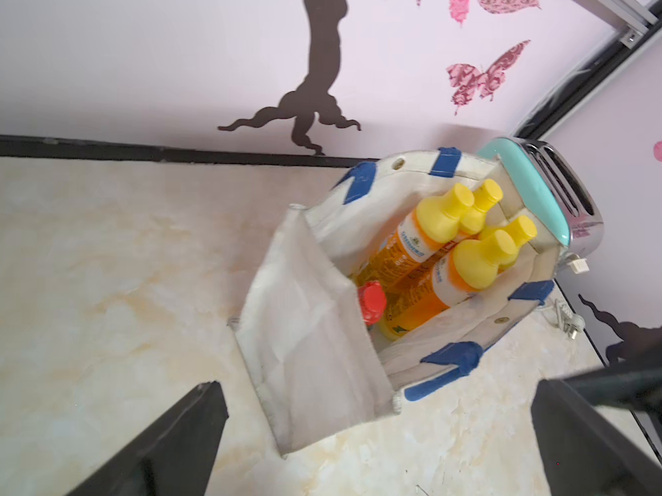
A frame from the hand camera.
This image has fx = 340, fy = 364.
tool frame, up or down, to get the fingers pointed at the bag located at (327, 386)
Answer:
In the end effector's frame, pointing straight at the bag located at (327, 386) requires the gripper to move down.
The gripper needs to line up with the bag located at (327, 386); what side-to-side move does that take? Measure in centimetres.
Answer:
The lateral offset of the bag located at (327, 386) from the gripper fingertips is 3.9 cm left.
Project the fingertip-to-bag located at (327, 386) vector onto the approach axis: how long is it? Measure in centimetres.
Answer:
Along the gripper's pointing direction, the bag located at (327, 386) lies ahead of the fingertips by 12.0 cm.
